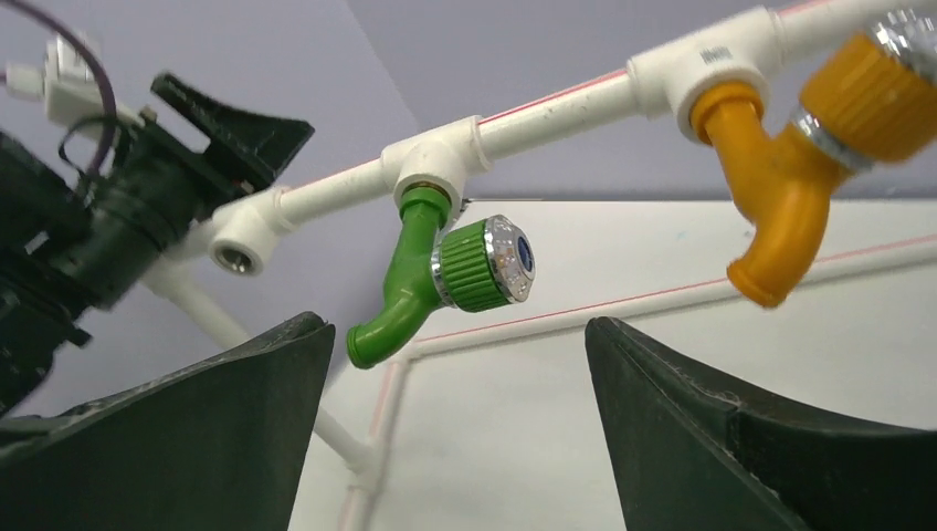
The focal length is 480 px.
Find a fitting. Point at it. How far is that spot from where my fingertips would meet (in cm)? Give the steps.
Where the fingertips would meet: pixel (456, 321), depth ~ 14.9 cm
Fitting: pixel (249, 224), depth ~ 32.0 cm
Forward = object depth - fingertip depth = 32.0 - 14.9 = 17.1 cm
Right of the fingertips ~ -14.3 cm
Down from the fingertips ~ -4.5 cm
Distance = sqrt(forward**2 + right**2 + down**2) = sqrt(17.1**2 + (-14.3)**2 + (-4.5)**2) = 22.7 cm
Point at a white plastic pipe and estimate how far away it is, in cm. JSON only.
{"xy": [912, 253], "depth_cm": 49.9}
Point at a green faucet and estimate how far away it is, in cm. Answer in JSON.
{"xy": [470, 273], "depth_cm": 19.2}
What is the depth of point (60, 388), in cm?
53.4
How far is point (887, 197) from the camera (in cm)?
57.6
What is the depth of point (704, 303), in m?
0.576
